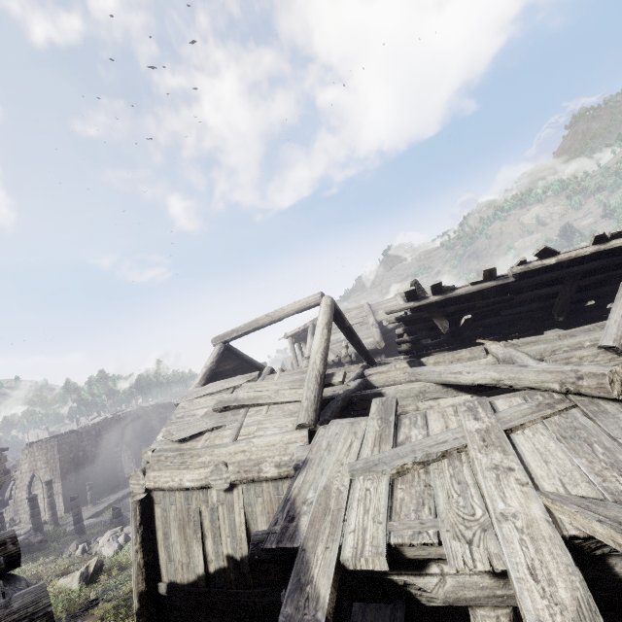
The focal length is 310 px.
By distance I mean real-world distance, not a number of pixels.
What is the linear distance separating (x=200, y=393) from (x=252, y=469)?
3604 mm

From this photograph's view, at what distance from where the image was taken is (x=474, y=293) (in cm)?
1030

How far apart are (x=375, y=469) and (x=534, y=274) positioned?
8.80 meters

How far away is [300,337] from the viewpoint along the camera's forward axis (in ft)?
92.0

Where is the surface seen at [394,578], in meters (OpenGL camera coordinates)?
(0.89, -2.87, -3.34)

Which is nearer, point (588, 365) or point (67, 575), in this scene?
point (588, 365)

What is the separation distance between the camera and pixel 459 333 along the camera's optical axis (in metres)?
12.0

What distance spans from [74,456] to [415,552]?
39.5 meters

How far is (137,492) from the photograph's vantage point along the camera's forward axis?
757 cm

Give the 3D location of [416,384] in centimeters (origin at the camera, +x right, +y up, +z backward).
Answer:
(269, -187, -793)

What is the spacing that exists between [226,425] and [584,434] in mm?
6675

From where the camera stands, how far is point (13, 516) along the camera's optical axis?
3078 centimetres

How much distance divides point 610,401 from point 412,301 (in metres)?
6.63

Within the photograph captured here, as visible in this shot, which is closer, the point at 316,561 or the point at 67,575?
the point at 316,561

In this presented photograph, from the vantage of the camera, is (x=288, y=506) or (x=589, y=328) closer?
(x=288, y=506)

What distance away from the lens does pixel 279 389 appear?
7.87 m

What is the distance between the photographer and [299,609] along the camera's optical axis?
283 centimetres

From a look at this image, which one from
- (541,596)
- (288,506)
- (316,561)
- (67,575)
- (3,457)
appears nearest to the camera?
(541,596)

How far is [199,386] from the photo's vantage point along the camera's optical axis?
1017 centimetres

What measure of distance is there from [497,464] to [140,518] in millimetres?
7843

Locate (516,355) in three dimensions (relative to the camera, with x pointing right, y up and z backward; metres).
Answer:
(5.42, -1.17, -8.20)

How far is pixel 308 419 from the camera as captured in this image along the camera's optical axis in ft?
20.6

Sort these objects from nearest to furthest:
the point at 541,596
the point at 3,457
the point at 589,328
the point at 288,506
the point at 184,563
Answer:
the point at 541,596 < the point at 288,506 < the point at 184,563 < the point at 589,328 < the point at 3,457
